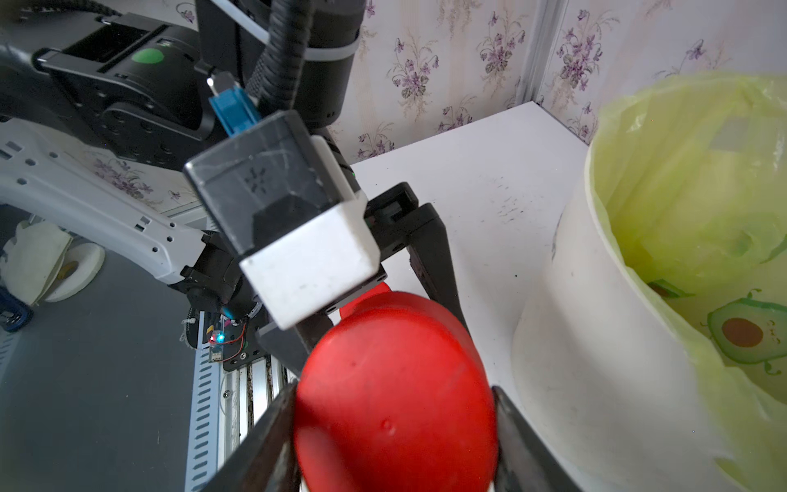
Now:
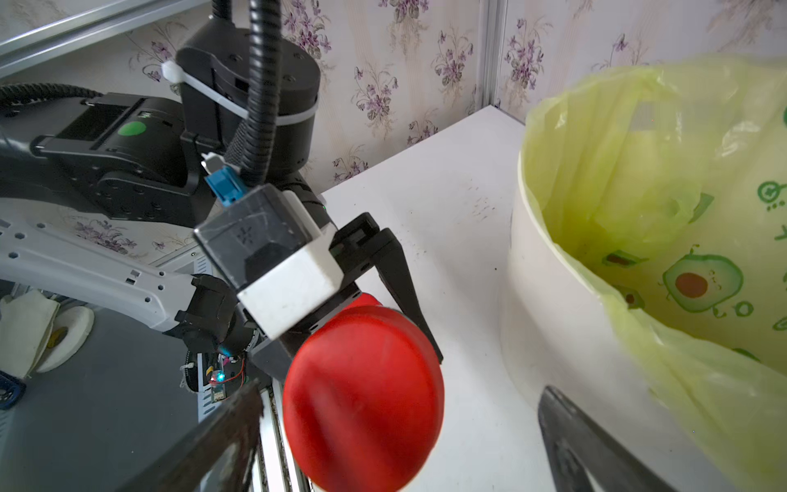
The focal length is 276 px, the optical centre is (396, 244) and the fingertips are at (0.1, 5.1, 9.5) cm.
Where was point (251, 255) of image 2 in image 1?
[263, 210]
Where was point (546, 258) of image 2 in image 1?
[606, 281]
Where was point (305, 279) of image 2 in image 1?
[334, 253]
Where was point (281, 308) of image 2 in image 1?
[299, 288]
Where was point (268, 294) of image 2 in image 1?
[282, 267]
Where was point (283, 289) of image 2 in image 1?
[303, 262]
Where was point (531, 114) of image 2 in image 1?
[603, 111]
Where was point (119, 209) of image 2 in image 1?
[128, 148]
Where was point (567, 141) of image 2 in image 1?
[637, 149]
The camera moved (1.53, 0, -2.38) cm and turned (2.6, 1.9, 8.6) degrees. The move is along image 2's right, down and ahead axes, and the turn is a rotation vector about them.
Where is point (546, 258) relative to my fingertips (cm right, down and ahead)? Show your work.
In image 1: (606, 281)
Lens distortion: small
With the camera's turn undone = (606, 281) rotated by (-2.6, -1.9, -8.6) degrees = (597, 262)
Disparity in x = 597 − 546 = 51 px
Pixels from centre = 597 − 396 = 201 px
Depth = (focal length × move right − pixels from centre × move ahead) ÷ disparity = (276 × 1.53 − 201 × (-2.38)) ÷ 51 = (422.28 − (-478.38)) ÷ 51 = 900.66 ÷ 51 = 17.7 cm
Right of the camera = (x − centre x) × depth ÷ focal length = (546 − 396) × 17.7 ÷ 276 = 9.6 cm
Down from the camera = (y − centre y) × depth ÷ focal length = (258 − 244) × 17.7 ÷ 276 = 0.9 cm
From the fingertips = (right, down, depth) − fingertips = (9.6, 0.9, 17.7) − (0.1, 5.1, 9.5) = (9.5, -4.2, 8.2) cm
Is that point where the fingertips would close? no
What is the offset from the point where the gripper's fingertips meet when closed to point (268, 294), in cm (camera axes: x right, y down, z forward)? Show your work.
In image 1: (282, 267)
Lens distortion: small
With the camera's turn undone = (282, 267) rotated by (-2.6, -1.9, -8.6) degrees = (276, 298)
Disparity in x = 276 − 268 = 8 px, too small to triangulate
Estimated depth ≈ 10.2 cm
Right of the camera ≈ -4.7 cm
Down from the camera ≈ 1.7 cm
From the fingertips = (right, down, depth) − fingertips = (-4.7, 1.7, 10.2) − (0.1, 5.1, 9.5) = (-4.8, -3.4, 0.7) cm
Is that point where the fingertips would close? no
